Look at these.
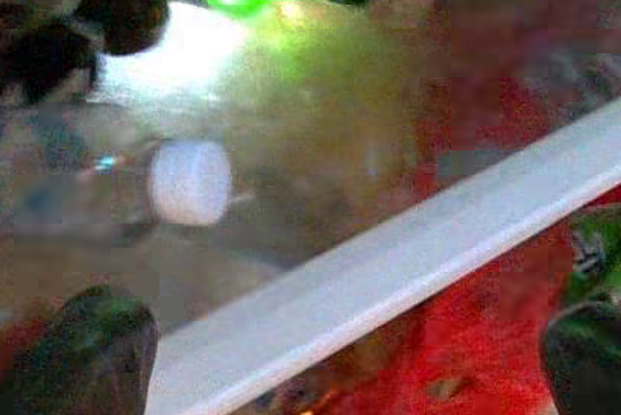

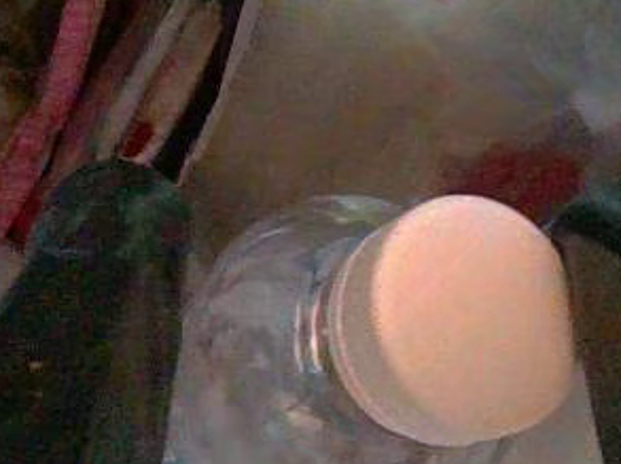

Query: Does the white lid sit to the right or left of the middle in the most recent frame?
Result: right
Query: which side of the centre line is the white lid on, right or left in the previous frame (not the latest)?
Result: left
